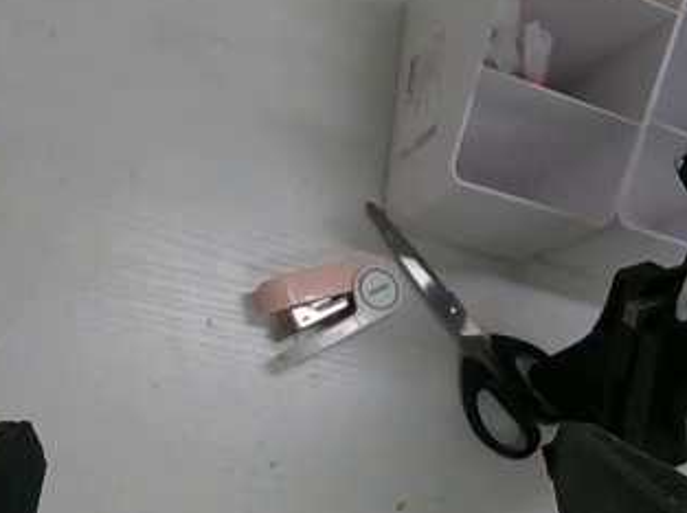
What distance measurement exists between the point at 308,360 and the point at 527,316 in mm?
139

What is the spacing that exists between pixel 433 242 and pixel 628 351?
0.137 metres

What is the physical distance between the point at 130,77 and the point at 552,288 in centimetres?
25.5

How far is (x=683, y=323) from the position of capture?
0.350m

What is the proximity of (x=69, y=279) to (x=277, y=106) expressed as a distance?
142 millimetres

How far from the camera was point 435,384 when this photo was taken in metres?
0.446

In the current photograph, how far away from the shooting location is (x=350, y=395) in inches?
16.73

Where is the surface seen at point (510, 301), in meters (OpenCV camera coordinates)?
(0.093, 0.026, 0.480)

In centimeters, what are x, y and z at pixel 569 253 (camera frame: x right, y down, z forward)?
(12.4, -0.1, 47.8)

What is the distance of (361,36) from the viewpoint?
19.15 inches

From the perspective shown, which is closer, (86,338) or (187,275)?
(86,338)

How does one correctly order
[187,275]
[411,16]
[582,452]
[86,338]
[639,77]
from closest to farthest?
[582,452] → [86,338] → [187,275] → [639,77] → [411,16]

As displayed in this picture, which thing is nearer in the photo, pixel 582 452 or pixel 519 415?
pixel 582 452

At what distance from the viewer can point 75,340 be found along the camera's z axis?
14.88 inches

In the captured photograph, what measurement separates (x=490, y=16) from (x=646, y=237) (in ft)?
0.465

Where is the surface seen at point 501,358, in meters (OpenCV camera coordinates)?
(0.085, 0.055, 0.460)

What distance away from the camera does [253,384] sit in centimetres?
40.6

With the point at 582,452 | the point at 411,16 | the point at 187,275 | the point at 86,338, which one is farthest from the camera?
the point at 411,16

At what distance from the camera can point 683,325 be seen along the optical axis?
0.350 meters

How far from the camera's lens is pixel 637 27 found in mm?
436

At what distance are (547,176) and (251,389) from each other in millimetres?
205

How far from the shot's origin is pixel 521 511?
0.447 m

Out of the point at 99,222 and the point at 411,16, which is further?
the point at 411,16
